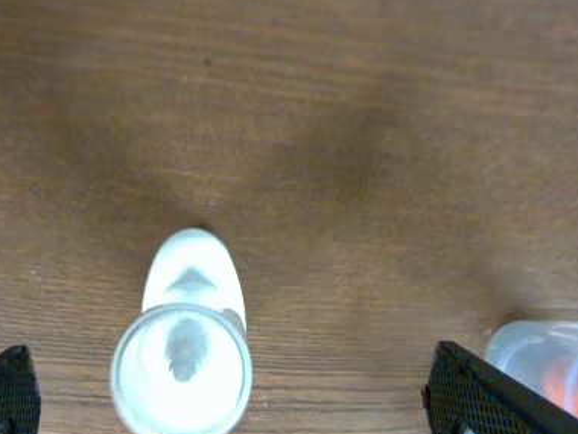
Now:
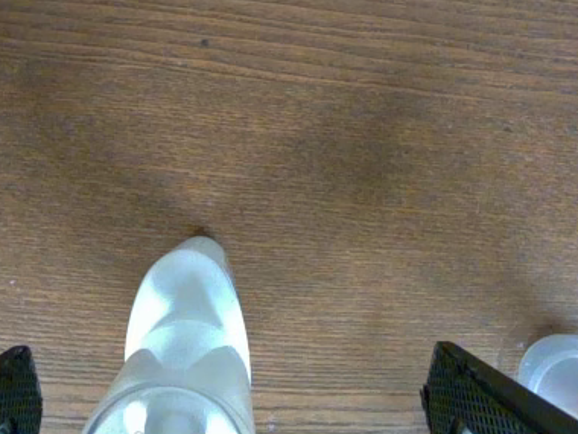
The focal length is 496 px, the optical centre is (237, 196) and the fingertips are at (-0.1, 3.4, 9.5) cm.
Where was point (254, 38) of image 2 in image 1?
[251, 58]
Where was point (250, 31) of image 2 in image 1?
[247, 52]
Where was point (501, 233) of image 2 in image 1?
[469, 231]
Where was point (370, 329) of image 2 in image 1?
[354, 316]
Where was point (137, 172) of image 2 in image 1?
[146, 175]
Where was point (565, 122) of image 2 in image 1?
[525, 133]
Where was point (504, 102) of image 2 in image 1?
[471, 115]
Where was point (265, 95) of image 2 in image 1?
[260, 108]
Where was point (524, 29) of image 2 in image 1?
[487, 52]
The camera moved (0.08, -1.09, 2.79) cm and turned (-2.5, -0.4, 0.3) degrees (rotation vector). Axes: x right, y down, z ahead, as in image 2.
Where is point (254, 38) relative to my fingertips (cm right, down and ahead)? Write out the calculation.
Match in image 1: (251, 58)
Lens distortion: small
Corrected for the turn = (251, 58) rotated by (2.5, 0.4, -0.3) degrees = (254, 34)
Disparity in y = 34 − 38 = -4 px, too small to triangulate
Estimated depth ≈ 22.6 cm
Right of the camera = (x − centre x) × depth ÷ focal length = (254 − 237) × 22.6 ÷ 496 = 0.8 cm
Down from the camera = (y − centre y) × depth ÷ focal length = (38 − 196) × 22.6 ÷ 496 = -7.2 cm
Offset = (right, down, depth) − fingertips = (0.8, -7.2, 22.6) − (-0.1, 3.4, 9.5) = (0.9, -10.6, 13.1) cm
Between the fingers? no
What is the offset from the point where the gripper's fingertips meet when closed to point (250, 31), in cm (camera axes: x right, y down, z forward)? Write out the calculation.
Match in image 1: (247, 52)
Lens distortion: small
Corrected for the turn = (247, 52) rotated by (2.5, 0.4, -0.3) degrees = (250, 28)
Disparity in y = 28 − 31 = -3 px, too small to triangulate
Estimated depth ≈ 22.7 cm
Right of the camera = (x − centre x) × depth ÷ focal length = (250 − 237) × 22.7 ÷ 496 = 0.6 cm
Down from the camera = (y − centre y) × depth ÷ focal length = (31 − 196) × 22.7 ÷ 496 = -7.6 cm
Offset = (right, down, depth) − fingertips = (0.6, -7.6, 22.7) − (-0.1, 3.4, 9.5) = (0.7, -11.0, 13.2) cm
Between the fingers? no
